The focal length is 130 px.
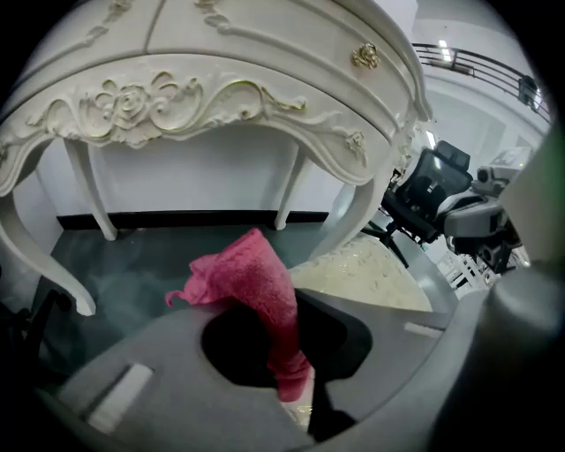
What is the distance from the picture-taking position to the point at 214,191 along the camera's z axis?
583mm

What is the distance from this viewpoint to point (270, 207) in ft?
2.55

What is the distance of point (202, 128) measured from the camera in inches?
4.00

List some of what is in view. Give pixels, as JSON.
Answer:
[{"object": "pink cloth", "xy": [257, 283]}, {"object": "black office chair", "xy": [425, 194]}]

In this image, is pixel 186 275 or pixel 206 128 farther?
pixel 186 275

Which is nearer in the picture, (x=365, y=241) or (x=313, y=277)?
(x=313, y=277)

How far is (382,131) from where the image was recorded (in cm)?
15.3

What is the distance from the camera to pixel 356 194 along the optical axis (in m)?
0.34

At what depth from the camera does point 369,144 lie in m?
0.16

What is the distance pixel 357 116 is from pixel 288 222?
811mm

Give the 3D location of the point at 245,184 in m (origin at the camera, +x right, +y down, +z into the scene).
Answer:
(-0.172, -0.184, 0.622)

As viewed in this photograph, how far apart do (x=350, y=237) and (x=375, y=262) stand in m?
0.20

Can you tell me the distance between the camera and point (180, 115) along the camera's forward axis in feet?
0.27

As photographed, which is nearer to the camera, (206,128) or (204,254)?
(206,128)

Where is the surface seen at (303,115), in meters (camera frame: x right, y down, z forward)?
(0.024, -0.114, 0.119)

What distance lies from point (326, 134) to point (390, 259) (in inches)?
10.58

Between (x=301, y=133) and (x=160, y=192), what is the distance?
2.165 feet

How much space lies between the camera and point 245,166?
56.3 centimetres
